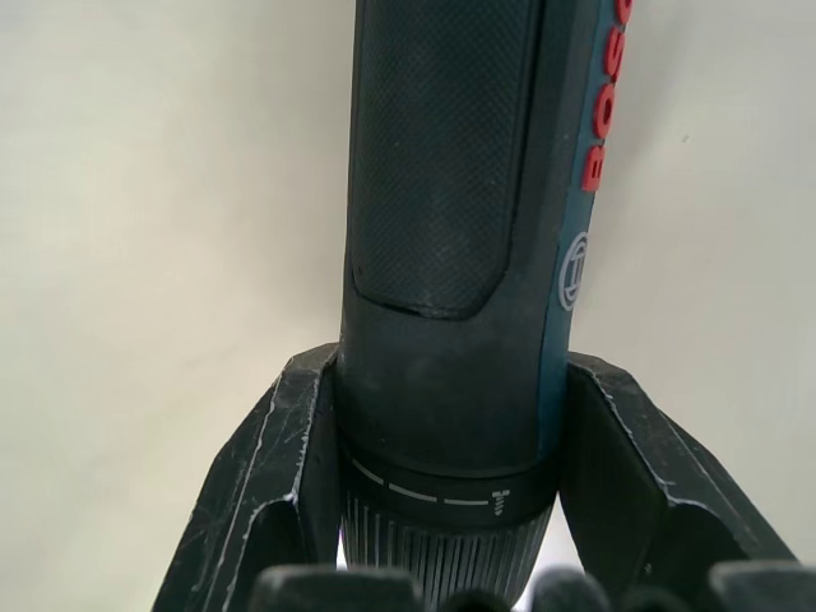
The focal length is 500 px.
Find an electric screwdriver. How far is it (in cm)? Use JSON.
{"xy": [482, 98], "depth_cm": 5.9}
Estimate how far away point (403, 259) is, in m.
0.065
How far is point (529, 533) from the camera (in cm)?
8.0
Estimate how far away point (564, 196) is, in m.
0.063
